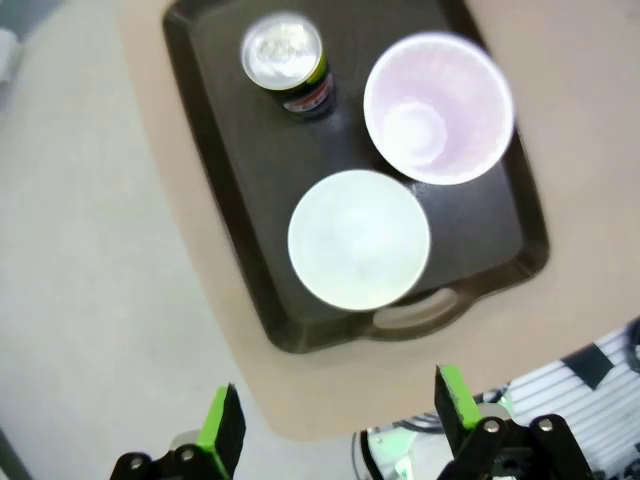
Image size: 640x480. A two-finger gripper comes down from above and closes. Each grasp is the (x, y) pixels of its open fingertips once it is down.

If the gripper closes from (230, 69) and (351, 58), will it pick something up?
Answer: Yes

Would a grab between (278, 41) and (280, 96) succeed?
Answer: No

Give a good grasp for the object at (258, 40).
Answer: [[245, 92], [336, 42]]

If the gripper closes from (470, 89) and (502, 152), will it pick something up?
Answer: No

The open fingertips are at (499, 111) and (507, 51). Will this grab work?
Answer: No

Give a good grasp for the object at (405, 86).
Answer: [[354, 132], [397, 113]]

